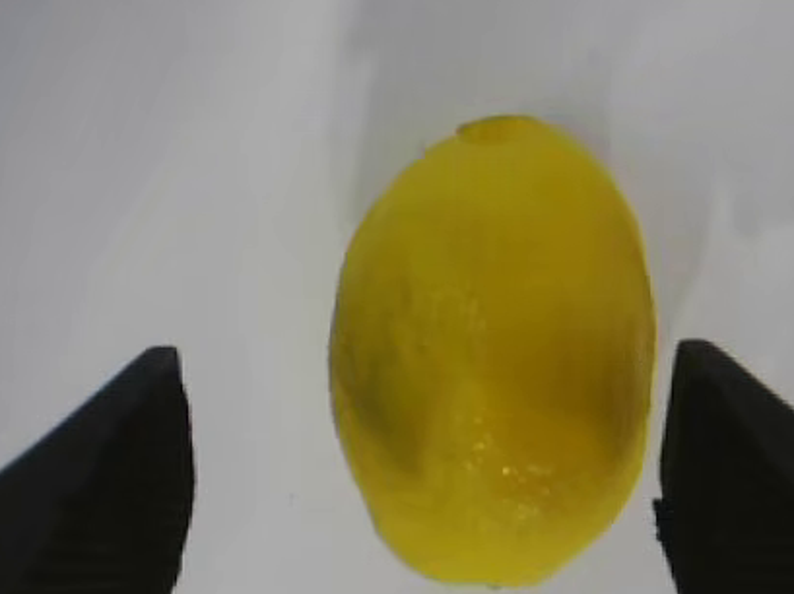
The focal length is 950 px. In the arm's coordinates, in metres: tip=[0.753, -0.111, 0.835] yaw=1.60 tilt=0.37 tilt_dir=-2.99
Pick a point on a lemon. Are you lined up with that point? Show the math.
Lemon: at (494, 350)
Spot straight below the gripper: (420, 409)
Error right in the picture ≈ 0.008 m
Error up in the picture ≈ 0.009 m
Picture right, in the arm's axes = (cos(yaw), sin(yaw)) = (cos(1.60), sin(1.60)) = (-0.029, 1.000)
Picture up, in the arm's axes = (-sin(yaw), cos(yaw)) = (-1.000, -0.029)
Move = error right · picture right + error up · picture up = 0.008 · (-0.029, 1.000) + 0.009 · (-1.000, -0.029) = (-0.009, 0.008) m
New position = tip + move = (0.753, -0.111) + (-0.009, 0.008) = (0.744, -0.103) m
Length of the move = √((-0.009)² + 0.008²) = 0.012 m
Lined up (within 0.02 m)? 0.012 < 0.02, so yes
